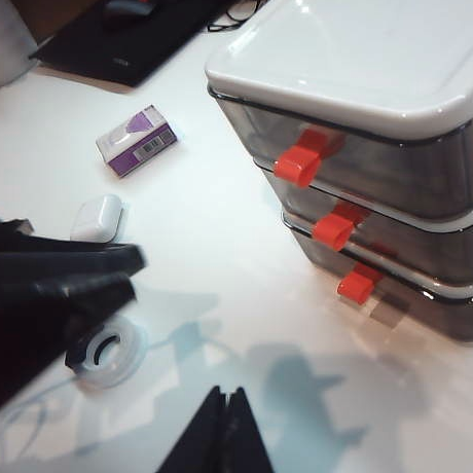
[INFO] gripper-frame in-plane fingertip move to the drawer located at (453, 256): right 8.3 cm, then down 3.2 cm
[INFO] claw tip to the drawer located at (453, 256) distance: 13.4 cm
